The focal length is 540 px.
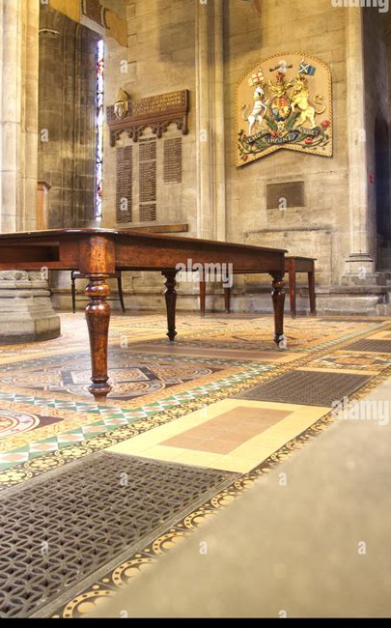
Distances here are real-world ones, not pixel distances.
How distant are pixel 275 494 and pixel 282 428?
1.99 ft

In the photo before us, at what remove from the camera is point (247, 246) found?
3.69 metres

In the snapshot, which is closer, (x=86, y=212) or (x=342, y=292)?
(x=342, y=292)

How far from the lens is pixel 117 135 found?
36.4 ft

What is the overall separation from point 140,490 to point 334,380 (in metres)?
1.69

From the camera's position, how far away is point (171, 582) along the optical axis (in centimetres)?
94

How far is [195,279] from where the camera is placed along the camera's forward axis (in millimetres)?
9604

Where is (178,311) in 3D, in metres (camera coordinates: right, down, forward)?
(-0.31, -0.05, 9.60)

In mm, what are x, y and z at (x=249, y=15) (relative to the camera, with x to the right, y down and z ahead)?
(993, -5472, 9813)

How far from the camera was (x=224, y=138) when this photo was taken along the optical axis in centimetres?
1004

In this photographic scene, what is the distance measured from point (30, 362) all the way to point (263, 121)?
7.39 metres

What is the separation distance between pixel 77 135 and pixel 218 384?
1367 centimetres

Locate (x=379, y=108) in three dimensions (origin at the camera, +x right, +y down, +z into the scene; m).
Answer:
(3.54, -3.94, 10.27)

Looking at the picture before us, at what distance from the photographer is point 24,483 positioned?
1.42 metres

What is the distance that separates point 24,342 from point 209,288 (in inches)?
201

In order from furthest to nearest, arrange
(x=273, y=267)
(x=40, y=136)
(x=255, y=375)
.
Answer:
1. (x=40, y=136)
2. (x=273, y=267)
3. (x=255, y=375)

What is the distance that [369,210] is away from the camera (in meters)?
9.00

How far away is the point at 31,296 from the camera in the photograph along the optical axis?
17.1ft

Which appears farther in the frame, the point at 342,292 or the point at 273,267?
the point at 342,292

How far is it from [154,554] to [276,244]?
8761 mm

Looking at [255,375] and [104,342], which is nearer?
[104,342]

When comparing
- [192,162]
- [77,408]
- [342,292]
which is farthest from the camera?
[192,162]

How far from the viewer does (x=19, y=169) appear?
5448 mm
